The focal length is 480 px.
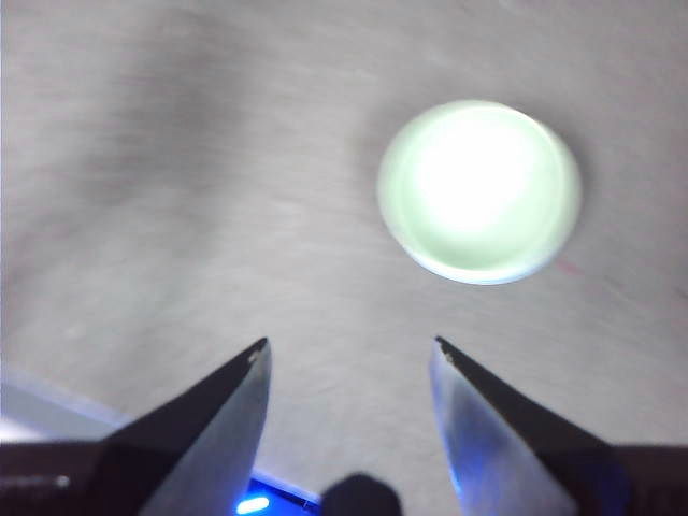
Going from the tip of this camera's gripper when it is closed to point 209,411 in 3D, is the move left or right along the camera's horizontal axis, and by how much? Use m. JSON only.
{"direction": "left", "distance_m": 0.026}

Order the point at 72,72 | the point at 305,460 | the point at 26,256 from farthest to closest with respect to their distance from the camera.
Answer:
1. the point at 72,72
2. the point at 26,256
3. the point at 305,460

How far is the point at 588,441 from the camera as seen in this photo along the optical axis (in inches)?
3.21

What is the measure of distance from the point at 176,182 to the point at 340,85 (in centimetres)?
20.6

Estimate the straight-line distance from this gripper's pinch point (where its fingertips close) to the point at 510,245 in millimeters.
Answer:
299

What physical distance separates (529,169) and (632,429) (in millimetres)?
222

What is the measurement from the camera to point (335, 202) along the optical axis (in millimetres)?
485

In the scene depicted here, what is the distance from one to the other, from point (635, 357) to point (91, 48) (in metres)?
0.682

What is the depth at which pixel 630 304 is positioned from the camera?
0.403m

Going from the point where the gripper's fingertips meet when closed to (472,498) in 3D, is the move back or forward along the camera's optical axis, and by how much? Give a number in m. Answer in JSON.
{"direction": "back", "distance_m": 0.031}

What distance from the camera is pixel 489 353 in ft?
1.376

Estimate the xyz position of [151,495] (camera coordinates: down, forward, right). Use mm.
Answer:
(33, 67, -28)

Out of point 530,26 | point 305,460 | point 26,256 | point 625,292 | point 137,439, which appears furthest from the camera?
point 26,256

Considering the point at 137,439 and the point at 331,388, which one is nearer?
the point at 137,439

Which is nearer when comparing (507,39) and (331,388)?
(331,388)

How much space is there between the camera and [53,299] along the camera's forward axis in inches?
20.86

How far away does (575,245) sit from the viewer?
1.390 ft

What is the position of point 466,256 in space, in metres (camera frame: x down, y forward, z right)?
(0.000, 0.400, 0.094)

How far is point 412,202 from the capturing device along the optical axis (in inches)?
15.92

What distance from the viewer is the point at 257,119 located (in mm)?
527

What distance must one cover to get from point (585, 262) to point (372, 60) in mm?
293

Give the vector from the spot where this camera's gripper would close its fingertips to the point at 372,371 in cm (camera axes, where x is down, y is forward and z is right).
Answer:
(7.8, 30.5, 1.8)

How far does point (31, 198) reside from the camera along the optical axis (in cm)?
56.9

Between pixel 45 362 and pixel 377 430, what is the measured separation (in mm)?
359

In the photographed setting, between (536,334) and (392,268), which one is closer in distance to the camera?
(536,334)

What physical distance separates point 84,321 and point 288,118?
305 millimetres

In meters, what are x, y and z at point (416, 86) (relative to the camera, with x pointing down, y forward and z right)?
(-0.173, 0.494, 0.065)
